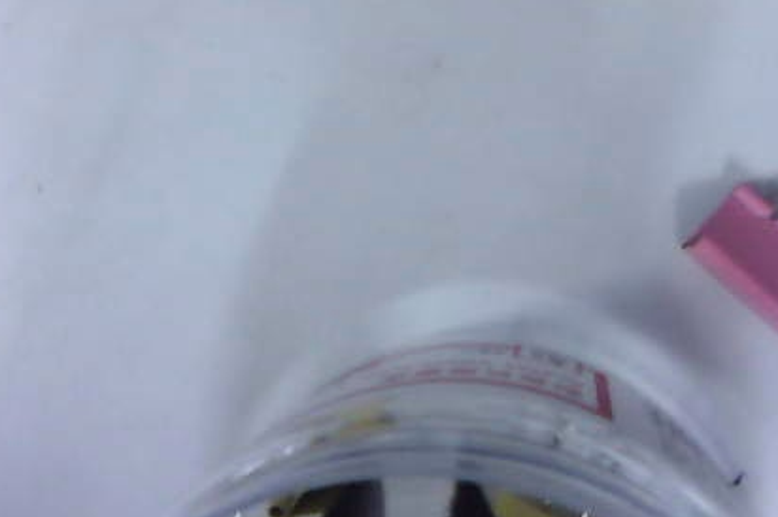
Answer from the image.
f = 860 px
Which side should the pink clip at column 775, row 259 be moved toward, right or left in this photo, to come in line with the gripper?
left
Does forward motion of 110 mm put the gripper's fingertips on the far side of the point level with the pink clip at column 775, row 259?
yes
